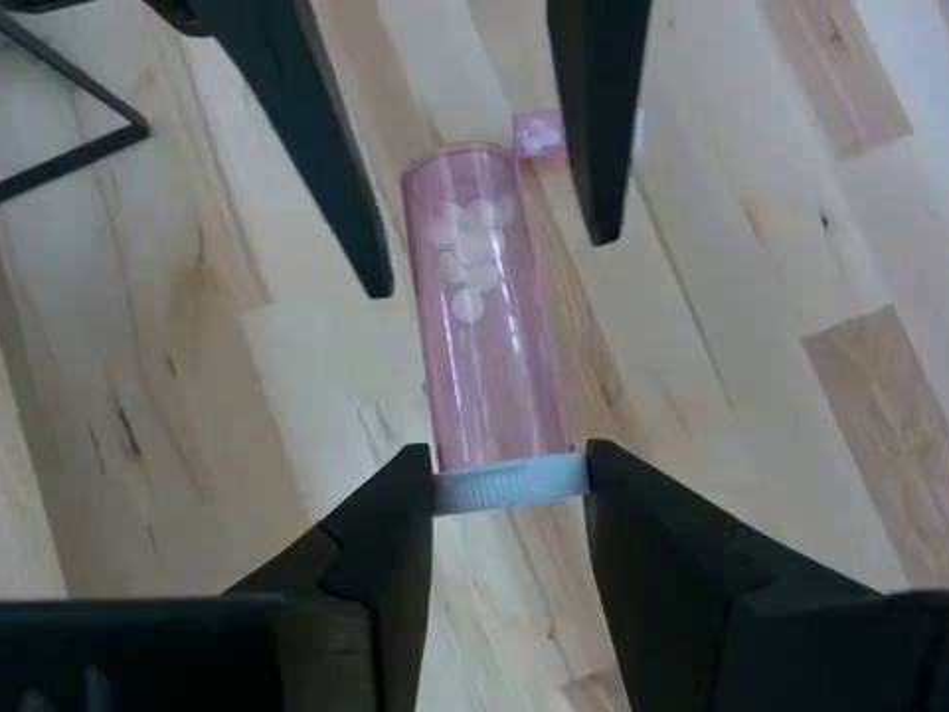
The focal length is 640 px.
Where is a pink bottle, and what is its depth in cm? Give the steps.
Location: (475, 277)
Edges: (421, 312), (542, 293)
Apparent size = √((542 − 421)² + (312 − 293)²) = 122 px
True size ≈ 2.1 cm
Distance from the camera = focal length × true size / apparent size = 640 × 2.1 / 122 = 11.0 cm
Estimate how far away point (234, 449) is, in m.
0.339
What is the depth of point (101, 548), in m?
0.344
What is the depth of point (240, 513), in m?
0.336
